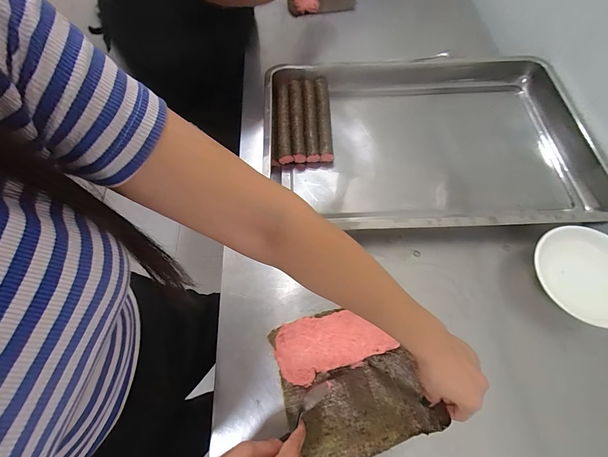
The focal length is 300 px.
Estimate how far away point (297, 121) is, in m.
0.586
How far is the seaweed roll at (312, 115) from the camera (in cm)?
60.0
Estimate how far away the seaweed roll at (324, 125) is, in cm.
60.4
